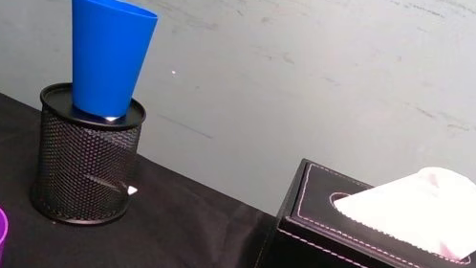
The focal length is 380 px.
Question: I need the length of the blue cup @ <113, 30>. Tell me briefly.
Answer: The estimate for the length of the blue cup @ <113, 30> is 9.4 centimeters.

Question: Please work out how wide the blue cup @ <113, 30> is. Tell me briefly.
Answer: The estimated width of the blue cup @ <113, 30> is 5.1 centimeters.

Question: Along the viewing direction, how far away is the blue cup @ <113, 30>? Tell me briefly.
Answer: In camera coordinates, the blue cup @ <113, 30> has a depth of 26.0 centimeters.

